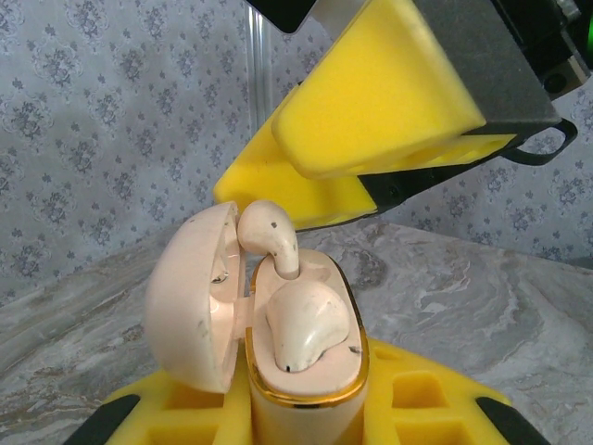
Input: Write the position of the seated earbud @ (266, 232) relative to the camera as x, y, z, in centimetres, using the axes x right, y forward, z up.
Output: (-0.8, 8.4, -0.2)
